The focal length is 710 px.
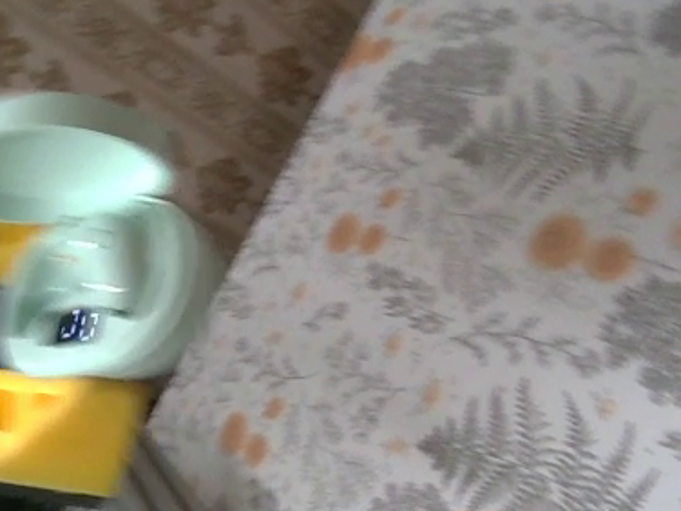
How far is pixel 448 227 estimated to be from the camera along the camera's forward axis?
1.769 ft

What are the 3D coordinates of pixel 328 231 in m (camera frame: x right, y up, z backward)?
(-0.011, 0.022, -0.648)

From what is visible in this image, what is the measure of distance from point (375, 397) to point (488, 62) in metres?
0.286

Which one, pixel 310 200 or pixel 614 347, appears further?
pixel 310 200

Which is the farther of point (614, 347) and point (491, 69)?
point (491, 69)

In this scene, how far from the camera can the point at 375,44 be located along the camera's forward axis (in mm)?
723

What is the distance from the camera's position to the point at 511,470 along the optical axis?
41.7 cm

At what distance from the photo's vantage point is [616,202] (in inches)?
17.50

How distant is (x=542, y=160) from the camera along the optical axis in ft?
1.647

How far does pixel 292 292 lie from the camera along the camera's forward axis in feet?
2.129

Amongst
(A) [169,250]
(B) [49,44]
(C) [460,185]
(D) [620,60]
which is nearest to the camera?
(A) [169,250]

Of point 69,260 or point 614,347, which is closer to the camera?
point 69,260

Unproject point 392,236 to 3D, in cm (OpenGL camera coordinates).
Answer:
(4.2, 1.5, -58.2)

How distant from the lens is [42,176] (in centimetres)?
15.5

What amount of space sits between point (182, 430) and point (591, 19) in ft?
1.669

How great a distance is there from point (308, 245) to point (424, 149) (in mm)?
142

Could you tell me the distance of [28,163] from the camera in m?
0.150

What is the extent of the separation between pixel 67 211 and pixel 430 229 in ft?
1.344

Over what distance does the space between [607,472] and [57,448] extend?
312mm

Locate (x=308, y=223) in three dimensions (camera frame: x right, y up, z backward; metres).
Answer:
(-0.031, 0.030, -0.675)

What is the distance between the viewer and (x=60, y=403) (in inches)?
5.92

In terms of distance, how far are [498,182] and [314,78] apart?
1.206ft

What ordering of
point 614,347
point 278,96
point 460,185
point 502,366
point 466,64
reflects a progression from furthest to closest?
point 278,96
point 466,64
point 460,185
point 502,366
point 614,347
